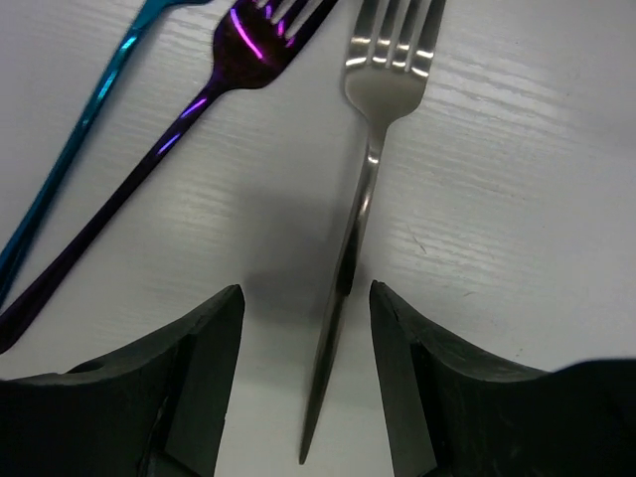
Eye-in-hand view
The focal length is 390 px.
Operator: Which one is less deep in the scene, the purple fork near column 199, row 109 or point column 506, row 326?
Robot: The purple fork near column 199, row 109
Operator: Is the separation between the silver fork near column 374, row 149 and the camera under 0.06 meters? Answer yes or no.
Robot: No
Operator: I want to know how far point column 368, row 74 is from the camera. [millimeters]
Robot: 128 millimeters
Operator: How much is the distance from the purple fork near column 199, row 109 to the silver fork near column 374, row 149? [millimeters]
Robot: 61 millimeters
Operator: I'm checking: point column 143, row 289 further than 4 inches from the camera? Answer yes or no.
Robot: Yes
